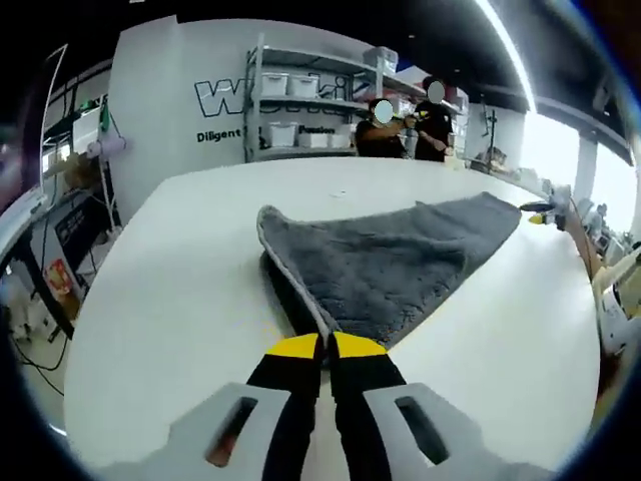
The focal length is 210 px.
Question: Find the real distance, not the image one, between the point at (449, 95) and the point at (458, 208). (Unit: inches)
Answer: 200.7 inches

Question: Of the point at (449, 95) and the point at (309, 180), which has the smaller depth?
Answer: The point at (309, 180)

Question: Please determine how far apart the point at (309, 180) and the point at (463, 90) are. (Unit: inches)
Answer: 218.3 inches

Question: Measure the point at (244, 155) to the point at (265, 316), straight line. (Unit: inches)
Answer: 100.4 inches

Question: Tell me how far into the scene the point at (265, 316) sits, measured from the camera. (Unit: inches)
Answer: 6.2 inches

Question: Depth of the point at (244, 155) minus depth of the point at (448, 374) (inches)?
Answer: 85.9 inches

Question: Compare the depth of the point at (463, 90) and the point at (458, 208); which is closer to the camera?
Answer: The point at (458, 208)

